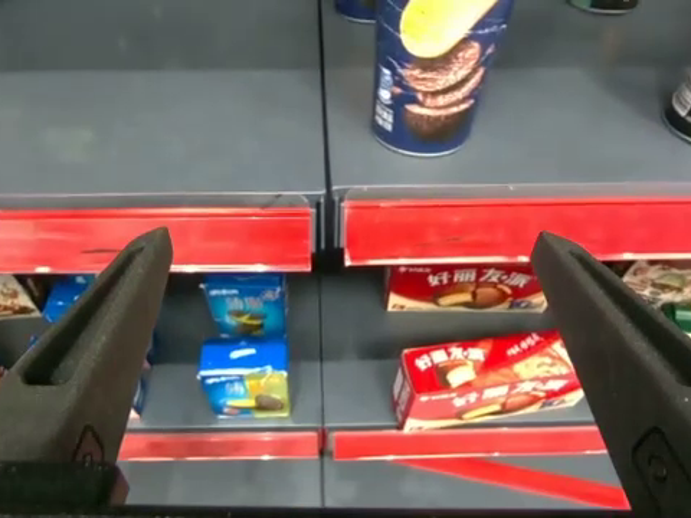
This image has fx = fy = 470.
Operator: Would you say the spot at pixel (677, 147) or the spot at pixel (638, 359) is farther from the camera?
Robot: spot at pixel (677, 147)
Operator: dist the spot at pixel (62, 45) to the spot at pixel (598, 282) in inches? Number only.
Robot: 17
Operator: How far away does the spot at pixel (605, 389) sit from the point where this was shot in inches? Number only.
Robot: 4
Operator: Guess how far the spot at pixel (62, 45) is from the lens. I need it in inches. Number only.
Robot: 15
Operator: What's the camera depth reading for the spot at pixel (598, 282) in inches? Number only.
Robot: 4
